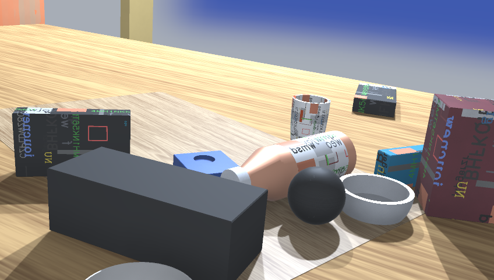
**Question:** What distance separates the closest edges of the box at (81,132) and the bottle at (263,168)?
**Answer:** 11 centimeters.

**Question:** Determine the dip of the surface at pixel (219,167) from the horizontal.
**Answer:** 0 deg.

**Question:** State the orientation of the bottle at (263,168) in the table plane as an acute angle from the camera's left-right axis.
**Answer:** 43 deg.

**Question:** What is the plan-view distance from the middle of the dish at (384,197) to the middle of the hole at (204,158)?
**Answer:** 18 centimeters.

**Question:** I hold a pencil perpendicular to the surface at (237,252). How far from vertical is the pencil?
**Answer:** 90 deg.

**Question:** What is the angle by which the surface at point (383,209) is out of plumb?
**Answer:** 4 deg.

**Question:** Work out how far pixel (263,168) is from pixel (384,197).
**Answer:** 14 centimeters.

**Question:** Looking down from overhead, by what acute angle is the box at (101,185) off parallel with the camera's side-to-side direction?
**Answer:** 24 deg.

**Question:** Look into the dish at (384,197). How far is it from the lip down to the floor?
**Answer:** 2 centimeters.

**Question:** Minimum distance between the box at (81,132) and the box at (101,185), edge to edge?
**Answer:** 6 centimeters.

